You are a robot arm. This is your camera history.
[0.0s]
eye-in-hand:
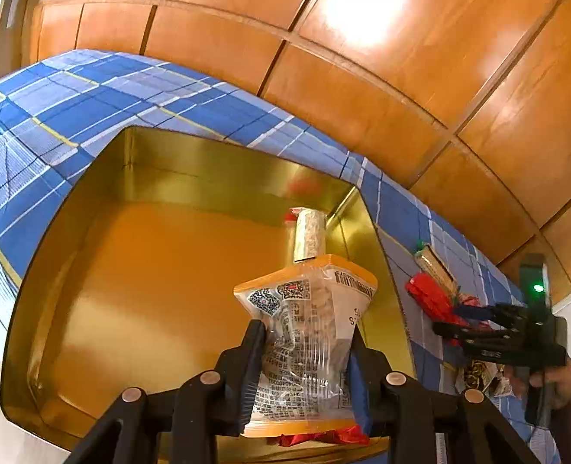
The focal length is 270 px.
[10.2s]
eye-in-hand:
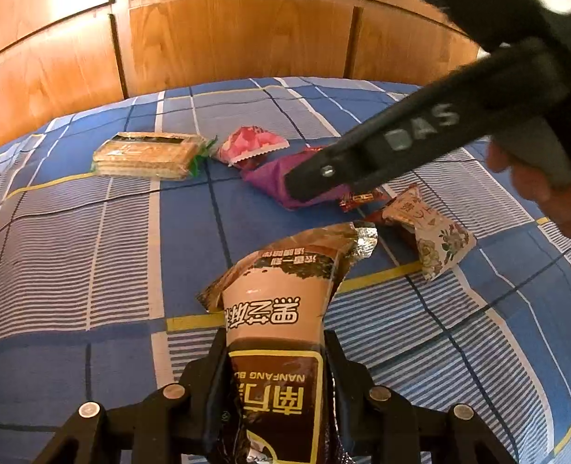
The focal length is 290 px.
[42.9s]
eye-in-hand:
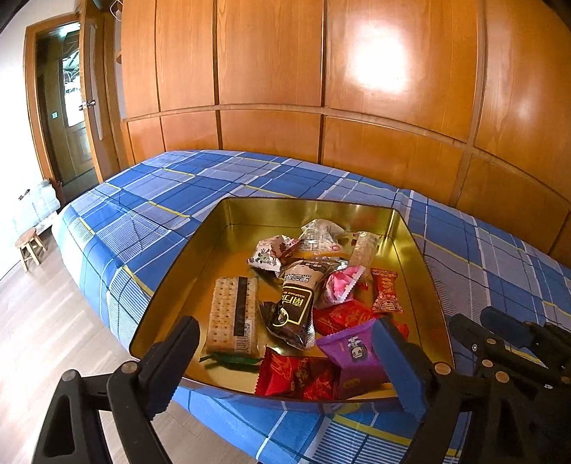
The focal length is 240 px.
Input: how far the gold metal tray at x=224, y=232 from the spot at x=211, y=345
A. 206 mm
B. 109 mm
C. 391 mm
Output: A.
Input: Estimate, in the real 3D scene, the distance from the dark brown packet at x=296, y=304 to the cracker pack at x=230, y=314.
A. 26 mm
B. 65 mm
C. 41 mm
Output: B.
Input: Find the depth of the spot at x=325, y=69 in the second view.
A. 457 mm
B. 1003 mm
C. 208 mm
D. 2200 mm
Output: A.
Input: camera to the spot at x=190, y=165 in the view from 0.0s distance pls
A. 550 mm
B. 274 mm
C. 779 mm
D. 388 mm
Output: B.
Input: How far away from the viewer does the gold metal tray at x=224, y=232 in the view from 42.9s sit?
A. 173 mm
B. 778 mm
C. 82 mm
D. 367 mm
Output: D.
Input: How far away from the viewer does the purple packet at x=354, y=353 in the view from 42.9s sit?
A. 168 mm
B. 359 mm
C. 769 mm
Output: A.
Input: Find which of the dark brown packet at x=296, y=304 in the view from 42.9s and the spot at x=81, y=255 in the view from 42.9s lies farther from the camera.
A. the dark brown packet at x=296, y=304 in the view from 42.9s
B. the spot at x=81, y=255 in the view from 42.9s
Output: B.
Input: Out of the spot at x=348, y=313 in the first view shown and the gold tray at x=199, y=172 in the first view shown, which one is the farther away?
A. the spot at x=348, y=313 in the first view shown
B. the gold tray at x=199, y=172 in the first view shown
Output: B.
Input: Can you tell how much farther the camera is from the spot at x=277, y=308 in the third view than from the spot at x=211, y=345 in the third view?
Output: 30 mm
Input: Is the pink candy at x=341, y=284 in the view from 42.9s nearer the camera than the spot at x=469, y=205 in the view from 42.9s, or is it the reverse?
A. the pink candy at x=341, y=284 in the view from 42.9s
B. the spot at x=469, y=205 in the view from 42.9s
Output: A.
